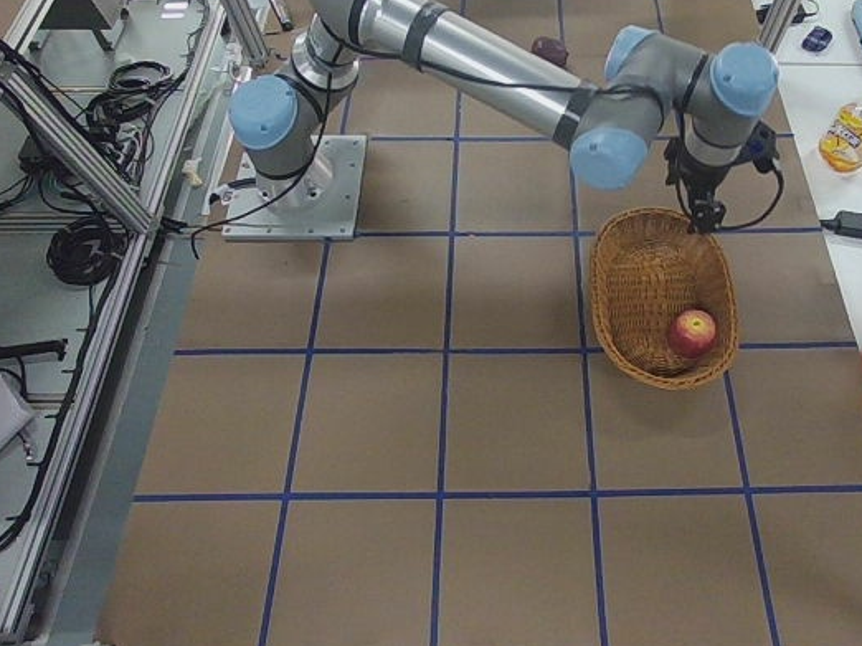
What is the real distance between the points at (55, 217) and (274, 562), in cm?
168.1
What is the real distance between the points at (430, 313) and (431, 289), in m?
0.05
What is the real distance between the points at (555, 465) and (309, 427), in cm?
40.9
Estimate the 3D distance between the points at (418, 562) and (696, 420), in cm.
49.1
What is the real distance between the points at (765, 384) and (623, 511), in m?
0.33
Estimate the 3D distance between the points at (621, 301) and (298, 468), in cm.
61.0
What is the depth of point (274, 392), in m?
1.03
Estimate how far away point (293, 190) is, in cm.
115.0
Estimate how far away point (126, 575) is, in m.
0.89
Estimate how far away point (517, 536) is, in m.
0.92
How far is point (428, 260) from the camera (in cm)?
115.2
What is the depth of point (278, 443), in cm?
98.6
